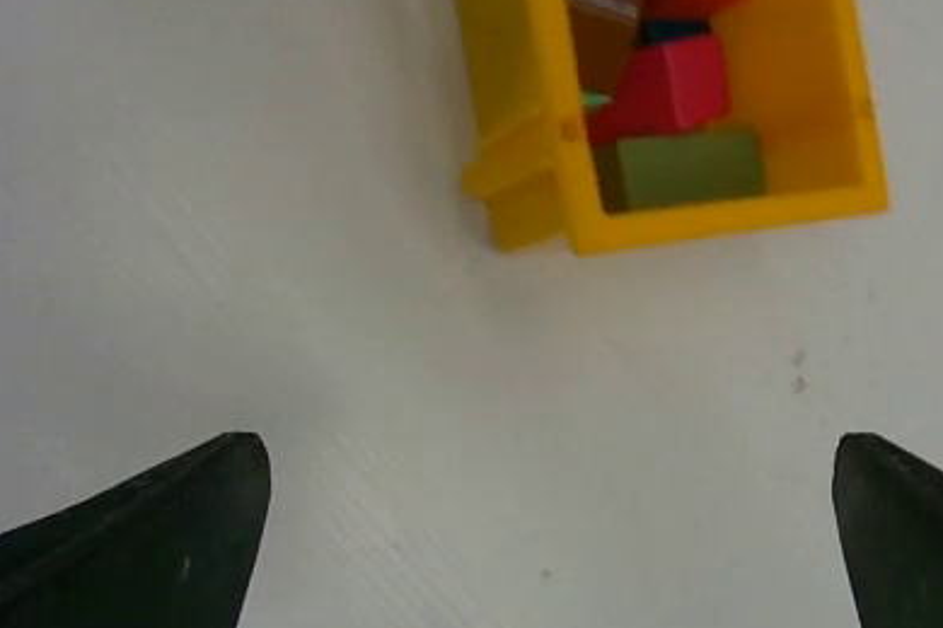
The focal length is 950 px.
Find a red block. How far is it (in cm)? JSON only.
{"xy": [670, 92], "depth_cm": 31.9}
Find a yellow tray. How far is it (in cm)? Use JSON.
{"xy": [789, 39], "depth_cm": 32.5}
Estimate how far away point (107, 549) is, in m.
0.098
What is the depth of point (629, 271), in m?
0.358
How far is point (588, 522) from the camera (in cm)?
34.6
